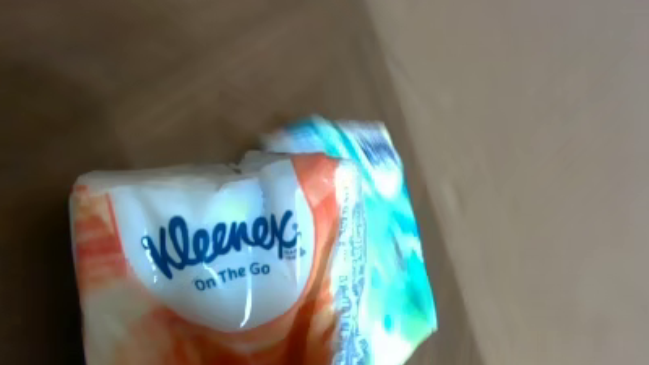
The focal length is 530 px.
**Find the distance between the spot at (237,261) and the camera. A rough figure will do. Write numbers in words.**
Eight centimetres.

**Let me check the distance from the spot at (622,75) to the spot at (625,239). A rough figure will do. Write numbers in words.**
Ten centimetres.

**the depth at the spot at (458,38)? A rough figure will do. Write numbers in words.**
Thirty-one centimetres.

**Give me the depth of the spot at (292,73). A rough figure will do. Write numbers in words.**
Twenty-one centimetres.

